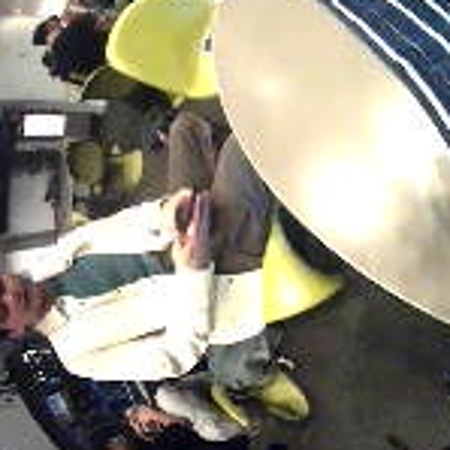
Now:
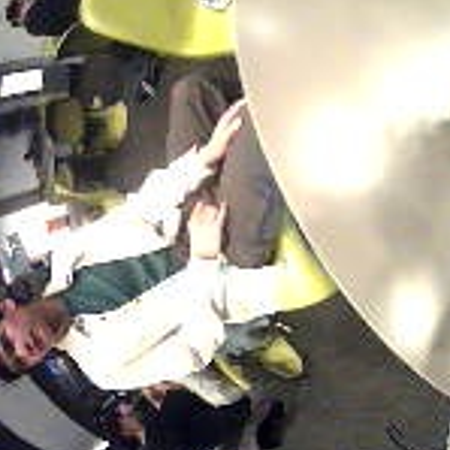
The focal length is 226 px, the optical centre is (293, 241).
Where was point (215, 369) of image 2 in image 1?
[211, 402]
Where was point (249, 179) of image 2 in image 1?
[233, 179]
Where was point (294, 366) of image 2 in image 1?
[298, 408]
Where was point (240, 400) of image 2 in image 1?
[236, 436]
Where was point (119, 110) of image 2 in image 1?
[135, 157]
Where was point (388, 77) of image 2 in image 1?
[292, 47]
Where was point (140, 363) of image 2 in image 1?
[116, 352]
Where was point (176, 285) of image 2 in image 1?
[162, 282]
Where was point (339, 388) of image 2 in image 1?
[348, 428]
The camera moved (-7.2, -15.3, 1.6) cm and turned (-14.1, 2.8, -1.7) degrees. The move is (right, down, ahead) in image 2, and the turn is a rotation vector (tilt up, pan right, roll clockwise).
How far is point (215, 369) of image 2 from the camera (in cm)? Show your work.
Same point in image 1: (211, 402)
Lens distortion: too large to triangulate
Depth ~ 112.9 cm
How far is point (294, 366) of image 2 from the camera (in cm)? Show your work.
Same point in image 1: (298, 408)
Lens distortion: too large to triangulate
Depth ~ 144.5 cm
